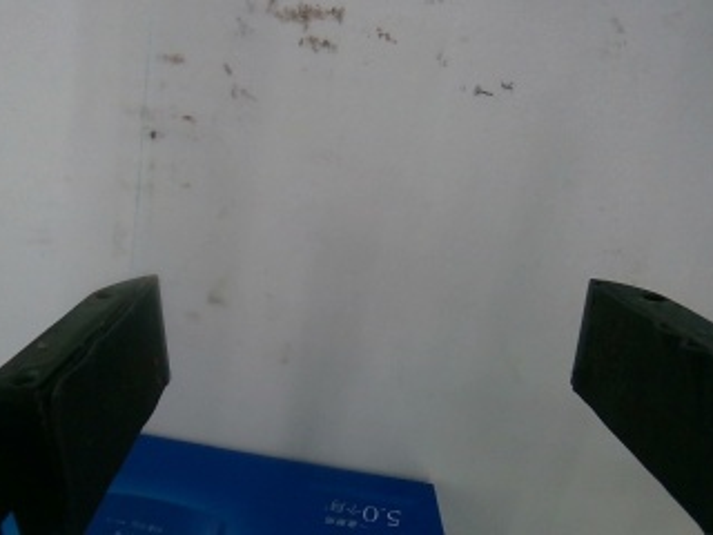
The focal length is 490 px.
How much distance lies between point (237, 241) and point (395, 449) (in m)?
0.125

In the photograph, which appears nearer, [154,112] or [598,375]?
[598,375]

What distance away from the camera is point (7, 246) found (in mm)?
210

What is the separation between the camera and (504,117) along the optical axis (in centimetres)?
20.0

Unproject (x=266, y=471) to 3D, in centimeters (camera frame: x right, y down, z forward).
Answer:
(-4.3, 9.7, 22.6)

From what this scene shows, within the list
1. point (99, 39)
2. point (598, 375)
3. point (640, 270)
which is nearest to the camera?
point (598, 375)

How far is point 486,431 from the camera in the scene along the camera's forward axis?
23.4 cm

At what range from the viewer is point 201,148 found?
0.201 m

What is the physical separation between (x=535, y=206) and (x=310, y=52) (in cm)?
11.2

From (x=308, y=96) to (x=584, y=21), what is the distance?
111 mm

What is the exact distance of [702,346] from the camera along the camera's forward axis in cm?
6.6

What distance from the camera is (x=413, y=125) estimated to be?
7.89 inches

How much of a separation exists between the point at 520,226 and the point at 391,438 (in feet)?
0.378

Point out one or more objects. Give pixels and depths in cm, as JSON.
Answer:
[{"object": "blue box", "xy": [295, 507], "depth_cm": 20.8}]

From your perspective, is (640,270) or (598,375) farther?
(640,270)

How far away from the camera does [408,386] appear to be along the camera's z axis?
0.228 meters

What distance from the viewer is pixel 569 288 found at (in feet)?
0.715

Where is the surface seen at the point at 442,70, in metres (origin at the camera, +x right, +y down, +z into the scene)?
(0.034, -0.079, 0.195)
